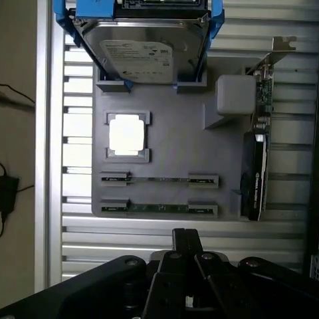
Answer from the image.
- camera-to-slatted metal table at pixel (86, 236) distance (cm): 35.1
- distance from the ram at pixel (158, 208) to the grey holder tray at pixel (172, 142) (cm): 8.6
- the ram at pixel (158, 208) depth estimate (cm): 33.5
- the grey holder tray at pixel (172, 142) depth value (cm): 33.3
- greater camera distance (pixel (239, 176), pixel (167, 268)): pixel (239, 176)
